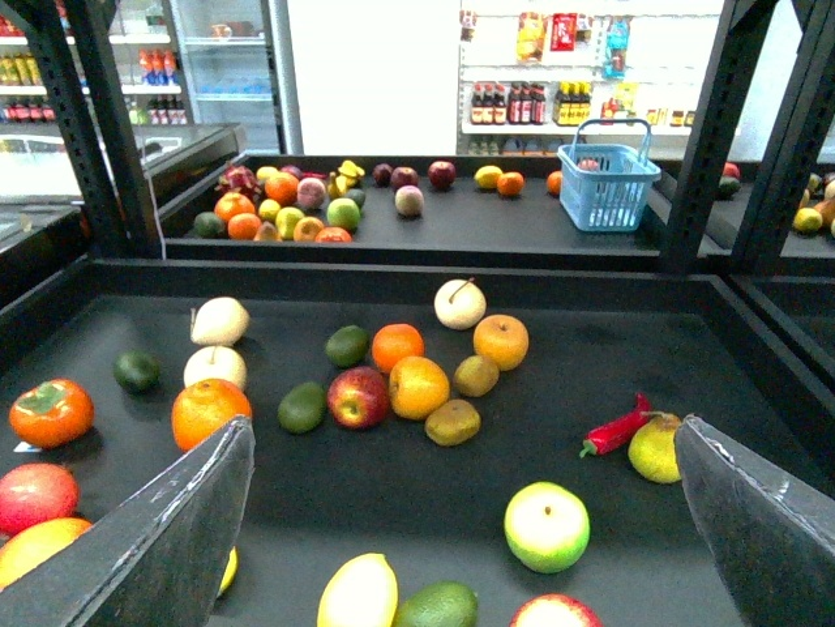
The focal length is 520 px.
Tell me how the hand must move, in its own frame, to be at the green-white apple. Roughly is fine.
12 cm right, then 35 cm down, then 26 cm forward
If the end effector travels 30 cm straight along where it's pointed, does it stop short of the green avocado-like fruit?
no
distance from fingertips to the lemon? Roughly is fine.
41 cm
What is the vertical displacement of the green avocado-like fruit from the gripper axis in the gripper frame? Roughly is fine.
37 cm down
